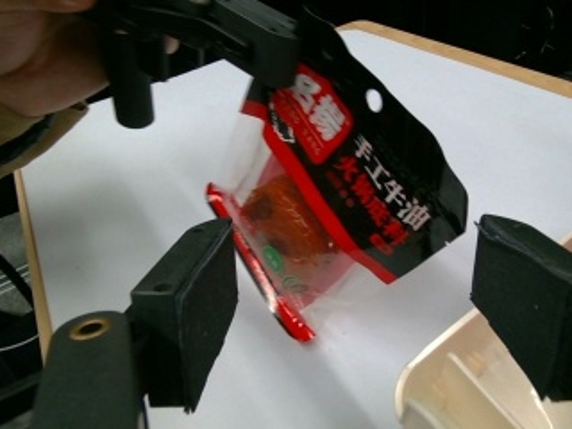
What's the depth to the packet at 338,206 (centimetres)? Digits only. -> 17.5
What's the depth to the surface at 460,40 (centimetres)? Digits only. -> 150.3
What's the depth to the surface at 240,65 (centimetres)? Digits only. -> 16.7
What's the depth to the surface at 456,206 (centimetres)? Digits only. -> 15.5
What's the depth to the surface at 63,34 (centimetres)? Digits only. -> 22.4
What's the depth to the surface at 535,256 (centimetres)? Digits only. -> 6.9
